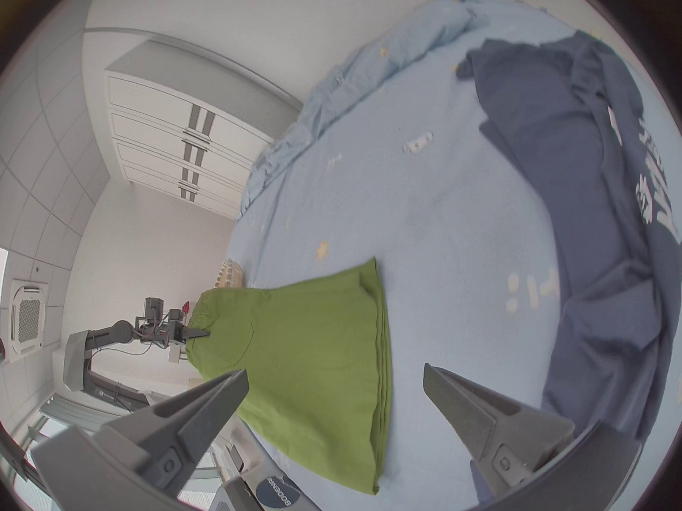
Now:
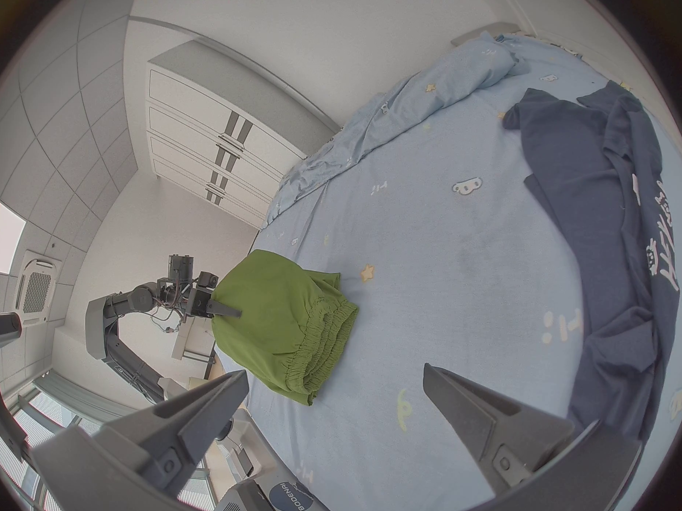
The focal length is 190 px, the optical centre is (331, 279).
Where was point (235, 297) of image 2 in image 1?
moved
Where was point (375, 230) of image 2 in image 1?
[329, 204]
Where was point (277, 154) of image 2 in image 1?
[243, 141]
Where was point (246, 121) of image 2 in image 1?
[208, 112]
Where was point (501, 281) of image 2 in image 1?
[456, 242]
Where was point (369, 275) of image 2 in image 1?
[323, 252]
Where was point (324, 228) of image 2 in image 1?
[287, 210]
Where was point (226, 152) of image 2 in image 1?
[193, 147]
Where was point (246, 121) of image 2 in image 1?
[208, 113]
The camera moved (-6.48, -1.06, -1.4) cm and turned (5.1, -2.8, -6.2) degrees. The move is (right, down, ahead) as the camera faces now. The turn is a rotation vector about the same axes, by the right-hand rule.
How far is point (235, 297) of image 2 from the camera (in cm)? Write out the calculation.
Match in image 1: it moved, so can't triangulate
Estimated depth ~ 34.7 cm
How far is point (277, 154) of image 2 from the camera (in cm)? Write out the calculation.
Match in image 1: (243, 141)
Lens distortion: too large to triangulate
Estimated depth ~ 129.4 cm
